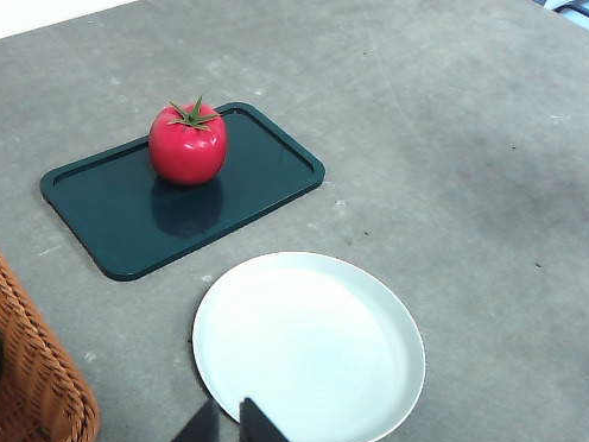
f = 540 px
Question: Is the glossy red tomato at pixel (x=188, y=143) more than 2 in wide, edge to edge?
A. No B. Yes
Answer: B. Yes

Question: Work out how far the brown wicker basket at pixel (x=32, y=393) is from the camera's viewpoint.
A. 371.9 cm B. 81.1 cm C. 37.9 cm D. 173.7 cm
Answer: C. 37.9 cm

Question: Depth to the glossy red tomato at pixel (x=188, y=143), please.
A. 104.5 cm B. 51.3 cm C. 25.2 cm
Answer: B. 51.3 cm

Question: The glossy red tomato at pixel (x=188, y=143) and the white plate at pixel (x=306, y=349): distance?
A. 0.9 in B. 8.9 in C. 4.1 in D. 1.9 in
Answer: B. 8.9 in

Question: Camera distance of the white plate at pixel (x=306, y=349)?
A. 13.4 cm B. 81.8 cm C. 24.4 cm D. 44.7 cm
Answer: D. 44.7 cm

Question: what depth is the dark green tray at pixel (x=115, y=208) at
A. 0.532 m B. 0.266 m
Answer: A. 0.532 m

